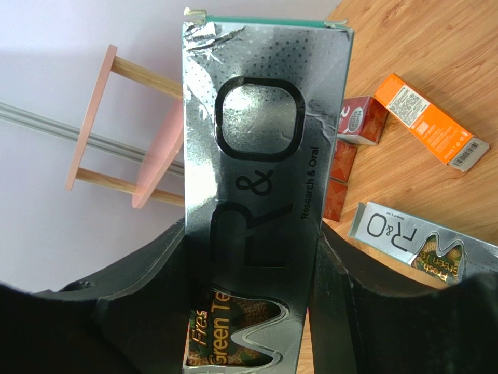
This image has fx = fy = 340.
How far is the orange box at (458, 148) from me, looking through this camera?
32.4 centimeters.
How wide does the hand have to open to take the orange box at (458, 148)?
3.7 centimeters.
